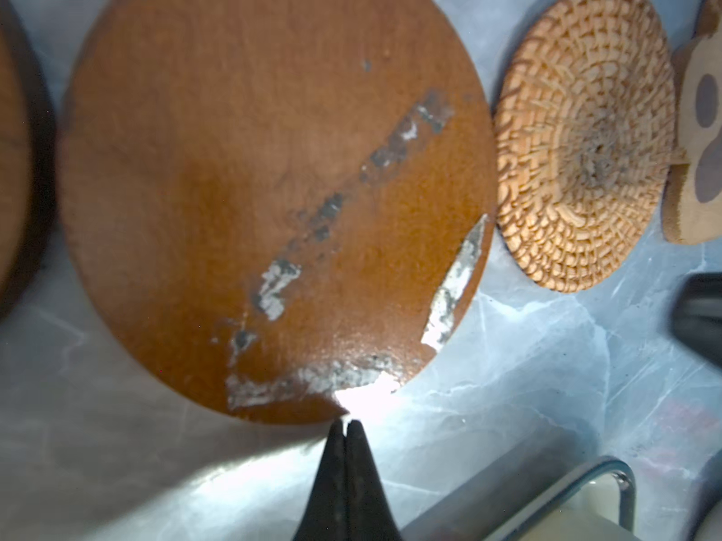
Camera-to-spot at pixel x=422, y=461 range? Tell me briefly.
Estimated at 123 mm.
What's the camera's distance to the spot at pixel x=506, y=191? Answer in a sentence.
Its depth is about 107 mm.
Is the spot at pixel x=510, y=298 less than 200 mm from the camera? Answer yes or no.
Yes.
Between the spot at pixel x=160, y=257 and the spot at pixel x=625, y=130, how much farther out is the latter? Answer in a sentence.
I'd say 69 mm.
Is the spot at pixel x=308, y=310 less than 180 mm away from where the picture was taken? Answer yes or no.
Yes.
For this image, determine the depth of the spot at pixel x=381, y=164. Tell me briefly.
78 mm, roughly.
Using depth, how far is the spot at pixel x=381, y=164 from the spot at pixel x=308, y=310? Tell me briefly.
About 40 mm, straight-line.
